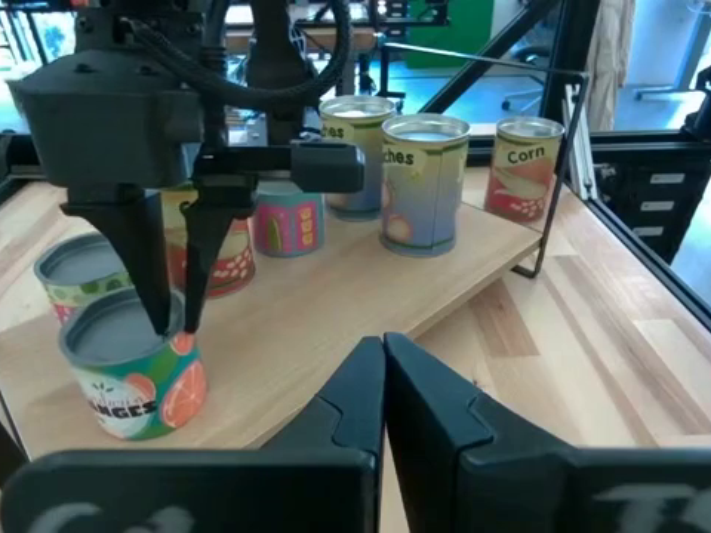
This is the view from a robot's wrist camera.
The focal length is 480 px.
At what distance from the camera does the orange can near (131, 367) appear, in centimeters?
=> 22.8 centimeters.
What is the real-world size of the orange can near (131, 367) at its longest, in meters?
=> 0.084 meters.
